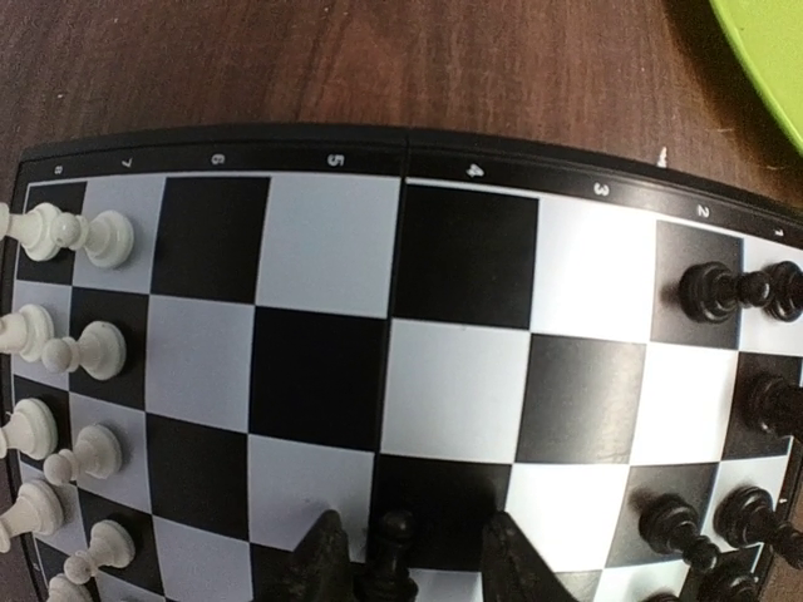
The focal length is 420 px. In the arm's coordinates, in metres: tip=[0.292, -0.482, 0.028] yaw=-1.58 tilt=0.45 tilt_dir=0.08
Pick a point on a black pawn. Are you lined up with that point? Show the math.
Black pawn: pixel (670, 521)
Where the gripper would land: (417, 532)
Error right in the image ≈ 0.067 m
Error up in the image ≈ -0.001 m
Image right, in the arm's axes = (cos(yaw), sin(yaw)) = (cos(-1.58), sin(-1.58)) = (-0.009, -1.000)
Image up, in the arm's axes = (-sin(yaw), cos(yaw)) = (1.000, -0.009)
Move = error right * image right + error up * image up = 0.067 * (-0.009, -1.000) + (-0.001) * (1.000, -0.009) = (-0.002, -0.067) m
Target = tip + move = (0.292, -0.482) + (-0.002, -0.067) = (0.290, -0.549) m
Distance to move = sqrt((-0.002)^2 + (-0.067)^2) = 0.067 m
Lined up (within 0.02 m)? 0.067 >= 0.02, so no
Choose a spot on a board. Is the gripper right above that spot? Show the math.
Board: pixel (374, 320)
Where the gripper would land: (417, 532)
Error right in the image ≈ -0.009 m
Error up in the image ≈ 0.052 m
Image right, in the arm's axes = (cos(yaw), sin(yaw)) = (cos(-1.58), sin(-1.58)) = (-0.009, -1.000)
Image up, in the arm's axes = (-sin(yaw), cos(yaw)) = (1.000, -0.009)
Move = error right * image right + error up * image up = -0.009 * (-0.009, -1.000) + 0.052 * (1.000, -0.009) = (0.052, 0.009) m
Target = tip + move = (0.292, -0.482) + (0.052, 0.009) = (0.344, -0.473) m
Distance to move = sqrt(0.052^2 + 0.009^2) = 0.053 m
Lined up (within 0.02 m)? 0.053 >= 0.02, so no
